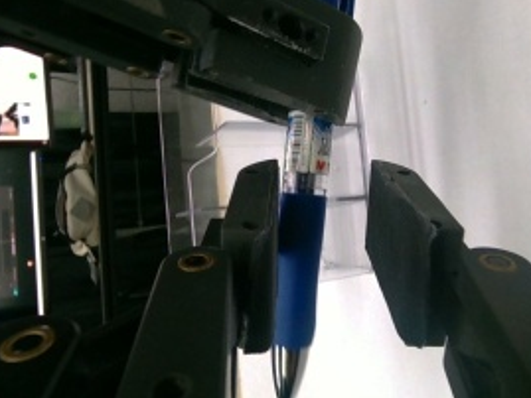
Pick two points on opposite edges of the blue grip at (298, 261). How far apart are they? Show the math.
Physical size ~ 3.7 cm
Edges: (292, 348), (303, 195)
Size in the image = sqrt((303 - 292)**2 + (348 - 195)**2) = 153 px
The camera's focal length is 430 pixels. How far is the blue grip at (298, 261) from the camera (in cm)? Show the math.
Distance from the camera = focal length * physical size / size in the image = 430 * 3.7 / 153 = 10.4 cm
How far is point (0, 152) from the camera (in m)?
1.341
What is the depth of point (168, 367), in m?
0.050
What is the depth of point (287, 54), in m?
0.096
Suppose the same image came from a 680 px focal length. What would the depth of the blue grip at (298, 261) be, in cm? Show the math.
Distance from the camera = focal length * physical size / size in the image = 680 * 3.7 / 153 = 16.4 cm
